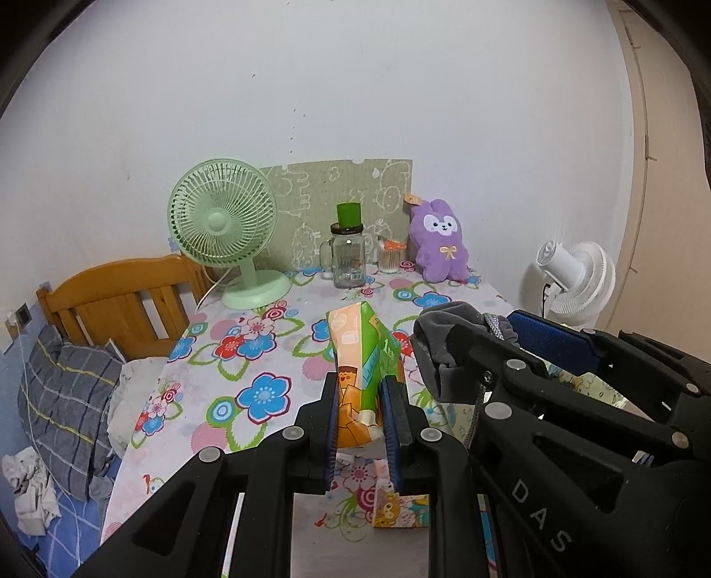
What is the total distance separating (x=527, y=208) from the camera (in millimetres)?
706

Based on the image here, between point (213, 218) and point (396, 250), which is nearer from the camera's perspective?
point (213, 218)

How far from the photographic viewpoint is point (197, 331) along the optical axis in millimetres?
492

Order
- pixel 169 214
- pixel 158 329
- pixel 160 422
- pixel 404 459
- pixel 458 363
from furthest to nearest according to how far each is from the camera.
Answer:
1. pixel 158 329
2. pixel 169 214
3. pixel 160 422
4. pixel 458 363
5. pixel 404 459

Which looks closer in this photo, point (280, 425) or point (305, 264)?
point (280, 425)

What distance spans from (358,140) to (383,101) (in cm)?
12.5

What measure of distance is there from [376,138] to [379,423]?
0.661 m

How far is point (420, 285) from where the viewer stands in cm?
62.1

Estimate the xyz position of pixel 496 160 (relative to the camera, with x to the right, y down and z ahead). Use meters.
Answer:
(0.393, -0.428, 0.622)

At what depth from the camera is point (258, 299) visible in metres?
0.567

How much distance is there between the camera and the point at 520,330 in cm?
12.3

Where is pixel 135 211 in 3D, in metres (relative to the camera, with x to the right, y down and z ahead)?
(-0.631, -0.281, 0.545)

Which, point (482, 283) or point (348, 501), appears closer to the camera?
point (348, 501)

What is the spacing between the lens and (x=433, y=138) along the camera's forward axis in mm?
583

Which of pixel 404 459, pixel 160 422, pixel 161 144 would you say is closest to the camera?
pixel 404 459

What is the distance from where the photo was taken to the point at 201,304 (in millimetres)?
587

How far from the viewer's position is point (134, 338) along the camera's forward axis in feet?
2.342

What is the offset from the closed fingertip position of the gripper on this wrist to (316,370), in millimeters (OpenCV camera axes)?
(-63, 55, 271)

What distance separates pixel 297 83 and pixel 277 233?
0.396 meters

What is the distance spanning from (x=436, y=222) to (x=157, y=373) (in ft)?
2.462

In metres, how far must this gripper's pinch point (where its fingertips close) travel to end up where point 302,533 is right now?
0.204

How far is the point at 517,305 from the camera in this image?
900mm

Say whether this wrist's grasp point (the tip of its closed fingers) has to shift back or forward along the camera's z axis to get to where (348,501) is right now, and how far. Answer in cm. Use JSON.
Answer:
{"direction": "forward", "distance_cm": 10.1}

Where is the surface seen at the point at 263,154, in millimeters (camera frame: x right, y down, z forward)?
(-230, -376, 556)

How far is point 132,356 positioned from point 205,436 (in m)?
0.777

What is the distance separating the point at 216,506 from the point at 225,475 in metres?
0.012

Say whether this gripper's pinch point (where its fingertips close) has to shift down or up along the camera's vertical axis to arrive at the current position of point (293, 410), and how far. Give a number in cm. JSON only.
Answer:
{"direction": "down", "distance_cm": 9.7}
